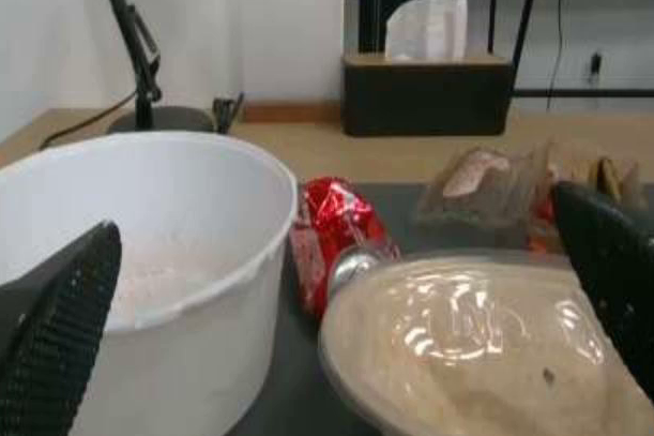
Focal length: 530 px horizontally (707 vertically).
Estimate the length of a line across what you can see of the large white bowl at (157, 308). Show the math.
True size ≈ 22.0 cm
Opposite edges: (41, 154), (239, 416)
Size in the image = √((239 - 41)² + (416 - 154)²) = 328 px
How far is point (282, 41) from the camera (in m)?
0.77
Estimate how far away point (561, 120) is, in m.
0.79
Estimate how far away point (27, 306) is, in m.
0.09
